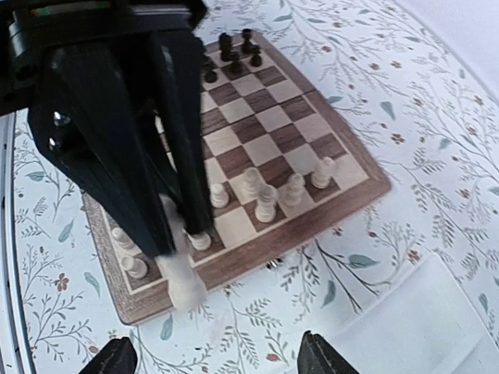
Input: How far must I translate sideways so my jaws align with the checkered wooden board at 268,121?
Output: Right by 60 millimetres.
Input: Tell me how far the end effector's fingertips are from the pale pawn at 321,177.
Output: About 210 millimetres.
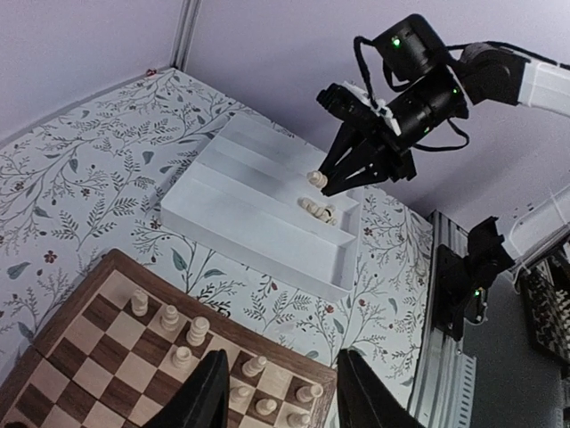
Input: How far must I translate sideways so my jaws align with the checkered wooden board at 103,372?
Output: Left by 162 millimetres.
Input: Tell me how far the end effector's fingertips are from the white tray at 234,201.
Output: About 359 millimetres.
